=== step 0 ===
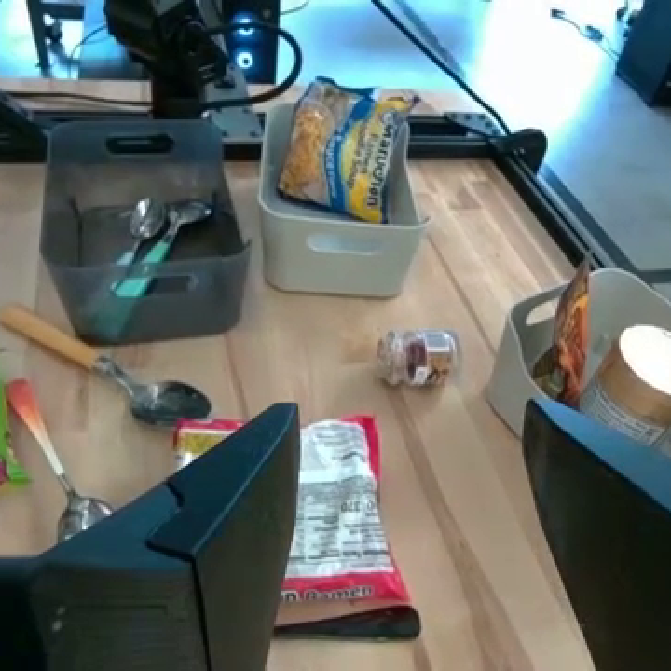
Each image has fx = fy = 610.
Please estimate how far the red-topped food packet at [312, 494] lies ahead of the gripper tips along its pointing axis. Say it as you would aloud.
Twenty centimetres.
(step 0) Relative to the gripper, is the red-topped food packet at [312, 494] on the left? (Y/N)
Y.
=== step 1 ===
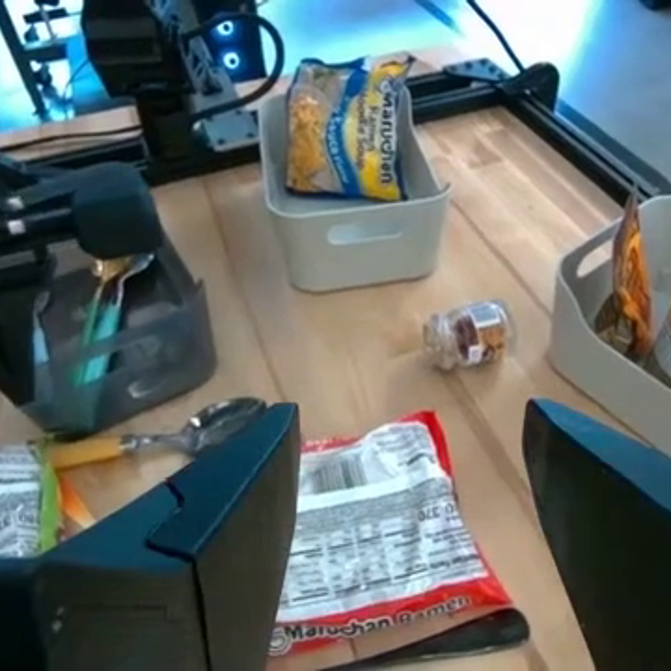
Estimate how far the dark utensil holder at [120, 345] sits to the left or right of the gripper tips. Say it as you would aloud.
Left by sixteen centimetres.
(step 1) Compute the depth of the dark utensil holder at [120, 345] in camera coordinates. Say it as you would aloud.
Thirty-eight centimetres.
